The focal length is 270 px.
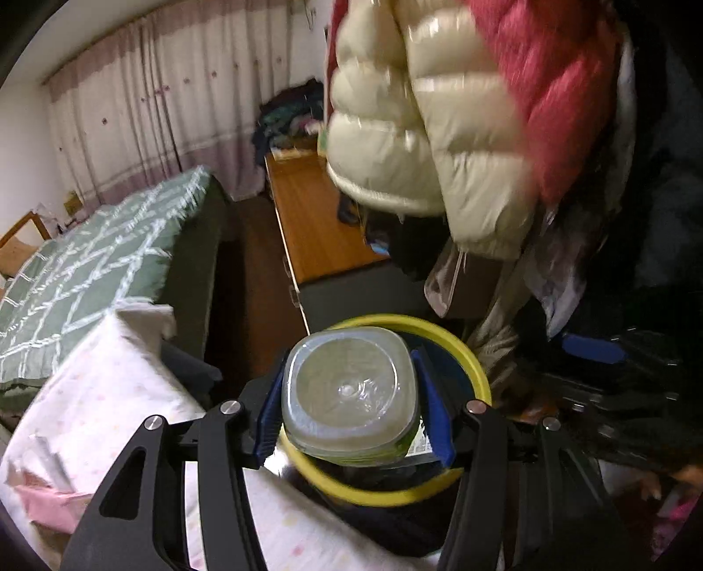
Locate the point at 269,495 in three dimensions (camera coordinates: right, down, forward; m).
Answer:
(-0.063, 0.162, 0.159)

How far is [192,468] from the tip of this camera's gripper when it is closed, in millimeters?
178

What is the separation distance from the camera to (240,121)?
2172 millimetres

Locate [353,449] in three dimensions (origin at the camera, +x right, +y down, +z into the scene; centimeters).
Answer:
(0.2, 5.7, 8.5)

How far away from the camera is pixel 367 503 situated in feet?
0.606

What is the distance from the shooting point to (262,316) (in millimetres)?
1373

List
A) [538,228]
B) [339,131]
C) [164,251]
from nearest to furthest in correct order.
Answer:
[538,228], [339,131], [164,251]

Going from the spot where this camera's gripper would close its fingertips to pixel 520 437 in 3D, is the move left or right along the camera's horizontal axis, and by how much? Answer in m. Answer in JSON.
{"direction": "right", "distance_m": 0.053}

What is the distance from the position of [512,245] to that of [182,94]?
3015 mm

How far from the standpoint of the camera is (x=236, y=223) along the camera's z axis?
2.214 meters

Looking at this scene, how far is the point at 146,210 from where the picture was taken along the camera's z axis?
1.207 meters

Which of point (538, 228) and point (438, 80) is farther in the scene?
point (538, 228)

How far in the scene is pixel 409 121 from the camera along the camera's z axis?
268mm

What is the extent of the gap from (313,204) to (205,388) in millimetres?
710

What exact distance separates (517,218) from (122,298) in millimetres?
930

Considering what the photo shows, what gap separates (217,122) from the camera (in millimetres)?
2088

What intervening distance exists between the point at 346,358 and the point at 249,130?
288.4cm

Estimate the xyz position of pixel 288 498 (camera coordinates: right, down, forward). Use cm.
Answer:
(-4.8, 16.6, 16.2)

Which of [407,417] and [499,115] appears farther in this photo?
[499,115]

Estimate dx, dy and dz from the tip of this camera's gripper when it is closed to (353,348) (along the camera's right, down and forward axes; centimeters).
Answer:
(0.2, -1.2, -2.6)

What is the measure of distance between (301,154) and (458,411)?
5.862 feet

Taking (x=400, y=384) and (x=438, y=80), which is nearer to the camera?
(x=400, y=384)

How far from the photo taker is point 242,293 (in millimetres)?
1520

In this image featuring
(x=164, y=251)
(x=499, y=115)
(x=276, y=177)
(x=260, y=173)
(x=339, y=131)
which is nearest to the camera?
(x=499, y=115)

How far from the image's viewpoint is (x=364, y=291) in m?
0.652

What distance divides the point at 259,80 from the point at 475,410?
3058mm

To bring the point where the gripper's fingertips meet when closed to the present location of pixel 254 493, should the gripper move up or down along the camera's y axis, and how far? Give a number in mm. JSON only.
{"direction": "down", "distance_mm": 127}
